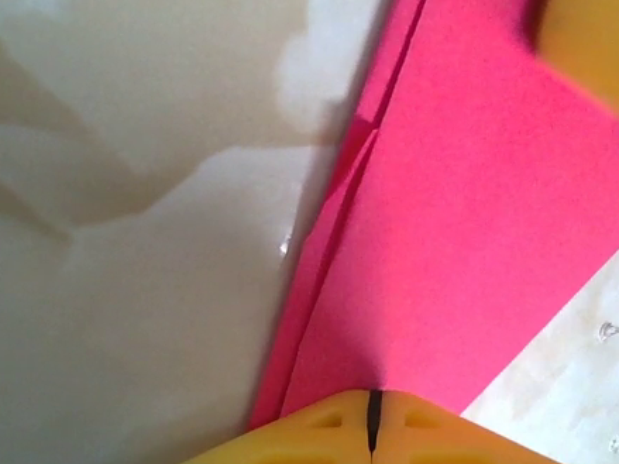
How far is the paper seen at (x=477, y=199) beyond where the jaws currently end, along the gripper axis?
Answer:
0.6 in
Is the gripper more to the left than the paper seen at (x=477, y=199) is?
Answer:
yes
